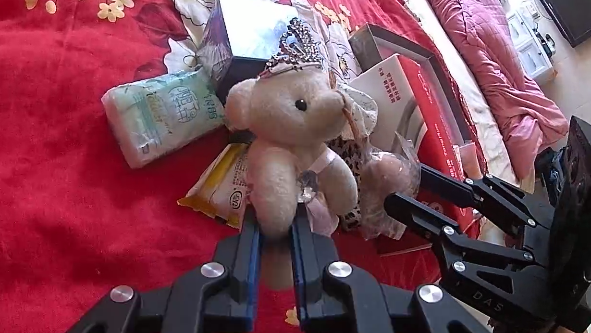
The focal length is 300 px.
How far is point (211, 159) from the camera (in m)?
0.21
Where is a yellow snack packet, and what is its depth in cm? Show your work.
Location: (218, 190)
Edge pixels: (208, 216), (238, 142)
Span in pixels = √((238 − 208)² + (216 − 142)²) = 80 px
Real span ≈ 5.5 cm
Depth = focal length × real span / span in pixels = 300 × 5.5 / 80 = 20.6 cm
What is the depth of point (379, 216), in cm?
20.0
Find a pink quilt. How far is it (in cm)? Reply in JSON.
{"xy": [473, 17], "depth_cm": 77.5}
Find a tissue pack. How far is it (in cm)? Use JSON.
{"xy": [160, 113], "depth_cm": 17.7}
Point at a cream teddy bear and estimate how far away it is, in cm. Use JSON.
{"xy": [295, 137], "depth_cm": 12.6}
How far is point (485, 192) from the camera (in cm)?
17.8
